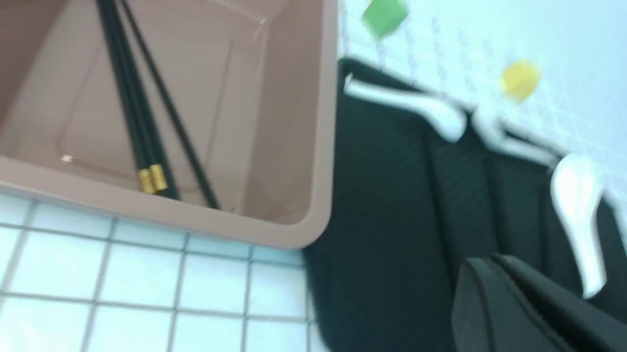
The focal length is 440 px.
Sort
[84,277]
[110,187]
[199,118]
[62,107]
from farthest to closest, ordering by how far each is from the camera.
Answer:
[199,118], [62,107], [84,277], [110,187]

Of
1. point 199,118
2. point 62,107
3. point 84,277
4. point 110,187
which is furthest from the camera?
point 199,118

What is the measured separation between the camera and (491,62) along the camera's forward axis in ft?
2.146

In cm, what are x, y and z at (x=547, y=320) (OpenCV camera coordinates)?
(4.7, 2.8, 9.0)

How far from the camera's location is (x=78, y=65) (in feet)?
1.089

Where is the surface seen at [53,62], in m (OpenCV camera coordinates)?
(-0.191, -0.087, 0.323)

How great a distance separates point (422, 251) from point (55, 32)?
1.163 ft

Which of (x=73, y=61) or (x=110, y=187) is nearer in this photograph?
(x=110, y=187)

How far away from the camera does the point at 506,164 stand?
556 mm

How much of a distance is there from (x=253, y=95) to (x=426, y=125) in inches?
8.15

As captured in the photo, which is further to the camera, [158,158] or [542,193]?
[542,193]

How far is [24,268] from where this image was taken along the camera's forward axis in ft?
0.841

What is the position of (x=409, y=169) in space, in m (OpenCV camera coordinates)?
(0.097, -0.013, 0.457)

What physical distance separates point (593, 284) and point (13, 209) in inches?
22.57

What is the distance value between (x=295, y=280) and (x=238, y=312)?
0.053m

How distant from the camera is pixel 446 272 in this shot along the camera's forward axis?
1.377 feet

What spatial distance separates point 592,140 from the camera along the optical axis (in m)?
0.727

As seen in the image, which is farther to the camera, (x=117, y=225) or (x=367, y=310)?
(x=367, y=310)

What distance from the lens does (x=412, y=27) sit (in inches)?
23.28

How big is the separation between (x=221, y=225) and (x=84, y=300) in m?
0.104

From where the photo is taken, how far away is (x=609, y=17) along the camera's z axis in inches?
27.58

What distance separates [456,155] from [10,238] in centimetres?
42.4

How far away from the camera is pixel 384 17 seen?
1.711ft
